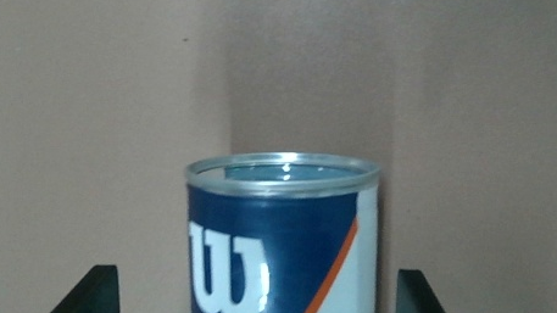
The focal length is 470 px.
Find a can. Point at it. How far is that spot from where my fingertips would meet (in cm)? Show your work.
Where the fingertips would meet: pixel (258, 296), depth ≈ 16.4 cm
Can: pixel (282, 222), depth ≈ 15.3 cm
Ahead = object depth − fingertip depth = 15.3 − 16.4 = -1.1 cm
Right of the fingertips ≈ 0.9 cm
Down from the fingertips ≈ -2.9 cm
Distance = √(ahead² + right² + down²) = √((-1.1)² + 0.9² + (-2.9)²) = 3.2 cm
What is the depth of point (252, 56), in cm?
22.4
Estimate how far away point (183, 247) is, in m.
0.234
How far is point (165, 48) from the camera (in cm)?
23.0
